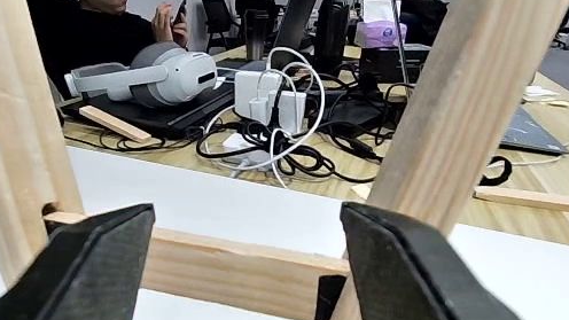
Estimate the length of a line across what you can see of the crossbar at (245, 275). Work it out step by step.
True size ≈ 2.7 cm
Edge pixels: (239, 307), (251, 244)
Apparent size = sqrt((251 - 239)^2 + (307 - 244)^2) = 64 px
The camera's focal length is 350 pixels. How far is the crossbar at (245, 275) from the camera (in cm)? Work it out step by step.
Depth = focal length * true size / apparent size = 350 * 2.7 / 64 = 14.8 cm
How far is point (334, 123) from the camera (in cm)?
61.7
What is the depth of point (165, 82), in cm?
62.5
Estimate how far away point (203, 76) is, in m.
0.678
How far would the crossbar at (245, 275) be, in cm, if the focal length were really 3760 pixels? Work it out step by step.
Depth = focal length * true size / apparent size = 3760 * 2.7 / 64 = 158.6 cm
